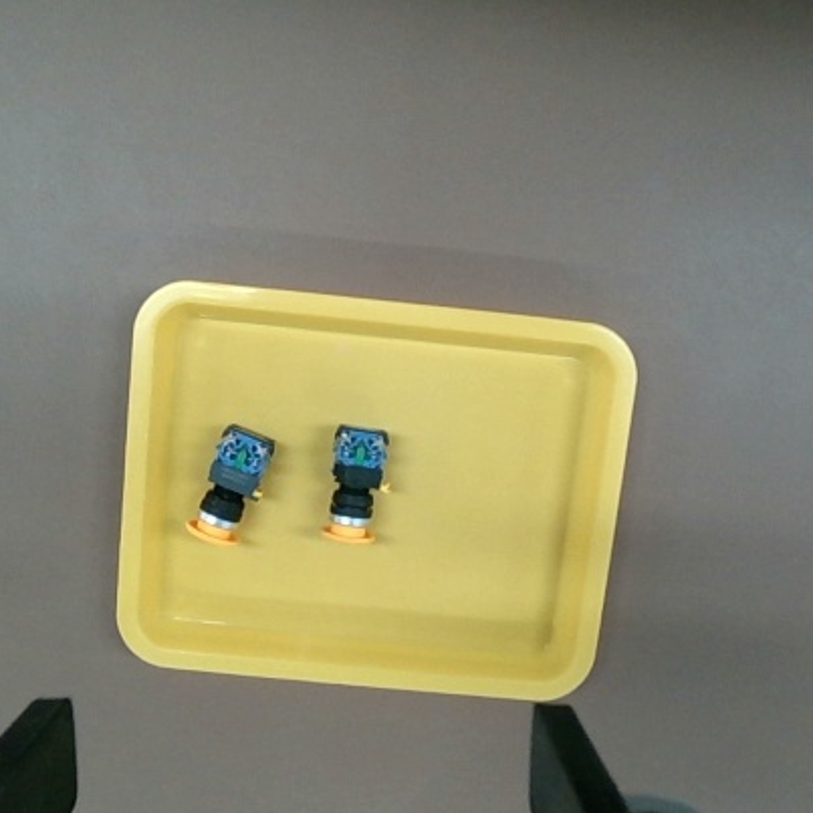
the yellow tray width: 33.9 cm
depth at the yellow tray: 55.1 cm
